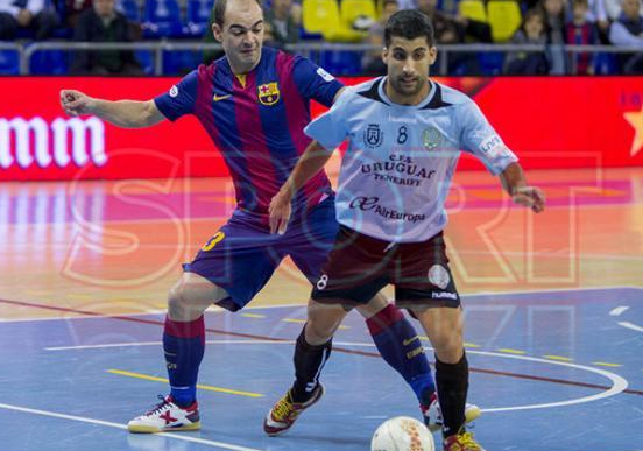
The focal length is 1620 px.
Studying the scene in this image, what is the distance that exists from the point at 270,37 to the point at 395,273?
607 inches

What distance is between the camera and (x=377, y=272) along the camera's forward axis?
776 cm

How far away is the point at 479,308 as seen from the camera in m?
12.7

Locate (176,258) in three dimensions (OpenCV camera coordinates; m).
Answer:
(-1.39, 0.31, 15.52)

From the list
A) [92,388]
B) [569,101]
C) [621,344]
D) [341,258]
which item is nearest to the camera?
[341,258]

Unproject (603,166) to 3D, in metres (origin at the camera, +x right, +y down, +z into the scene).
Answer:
(4.66, -0.98, 26.72)

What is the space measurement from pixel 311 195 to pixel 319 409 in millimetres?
1172

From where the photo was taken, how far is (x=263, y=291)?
13.7m

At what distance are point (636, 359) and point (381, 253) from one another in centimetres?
318

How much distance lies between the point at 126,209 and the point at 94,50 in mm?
3587

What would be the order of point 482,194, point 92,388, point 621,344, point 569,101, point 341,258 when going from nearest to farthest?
point 341,258 → point 92,388 → point 621,344 → point 482,194 → point 569,101

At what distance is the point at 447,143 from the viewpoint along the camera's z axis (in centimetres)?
763

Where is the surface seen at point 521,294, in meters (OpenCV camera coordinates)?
(1.66, 0.57, 13.48)

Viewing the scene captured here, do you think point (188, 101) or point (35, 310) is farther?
point (35, 310)

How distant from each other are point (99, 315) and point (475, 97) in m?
14.0

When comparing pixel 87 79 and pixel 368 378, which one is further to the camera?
pixel 87 79

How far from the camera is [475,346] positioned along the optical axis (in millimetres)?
10889

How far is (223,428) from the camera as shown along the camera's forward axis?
27.1 ft

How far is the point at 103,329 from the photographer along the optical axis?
11.5 meters

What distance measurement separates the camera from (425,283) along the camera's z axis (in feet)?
25.0

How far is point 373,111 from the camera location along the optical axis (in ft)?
25.3

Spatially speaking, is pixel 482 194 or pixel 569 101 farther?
pixel 569 101

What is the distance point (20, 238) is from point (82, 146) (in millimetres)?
5838
